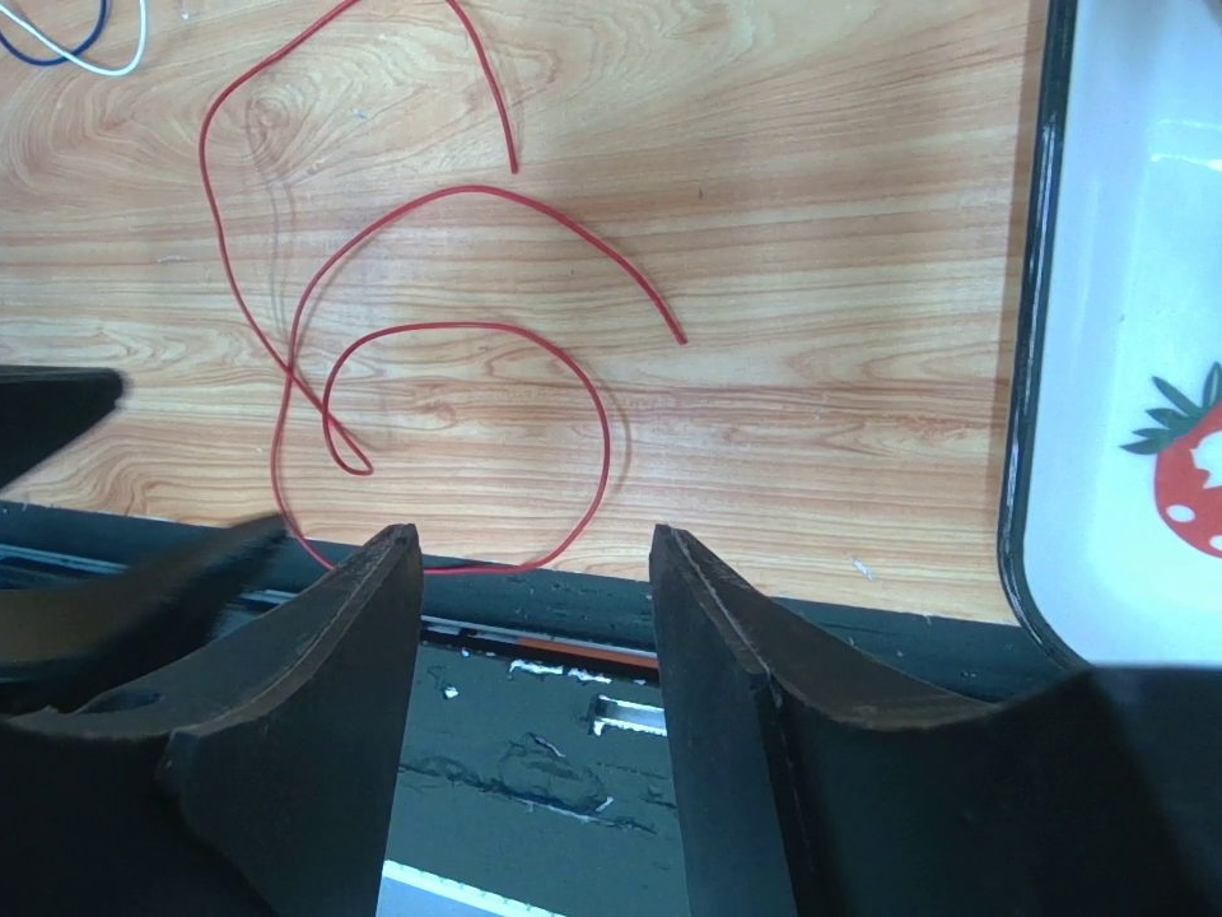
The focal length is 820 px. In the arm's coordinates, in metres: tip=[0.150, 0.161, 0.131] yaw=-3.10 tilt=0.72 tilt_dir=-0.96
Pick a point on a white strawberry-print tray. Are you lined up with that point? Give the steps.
White strawberry-print tray: at (1183, 479)
Spot straight below the gripper: (703, 406)
Offset right in the picture ≈ 0.123 m
Offset up in the picture ≈ -0.006 m
Picture right, in the arm's axes = (cos(yaw), sin(yaw)) = (cos(-3.10), sin(-3.10)) = (-0.999, -0.042)
Picture up, in the arm's axes = (-sin(yaw), cos(yaw)) = (0.042, -0.999)
Move = offset right × picture right + offset up × picture up = 0.123 × (-0.999, -0.042) + (-0.006) × (0.042, -0.999) = (-0.123, 0.001) m
Goal = tip + move = (0.150, 0.161) + (-0.123, 0.001) = (0.027, 0.162) m
Distance to move = √((-0.123)² + 0.001²) = 0.123 m
Lined up (within 0.02 m)? 0.123 ≥ 0.02, so no
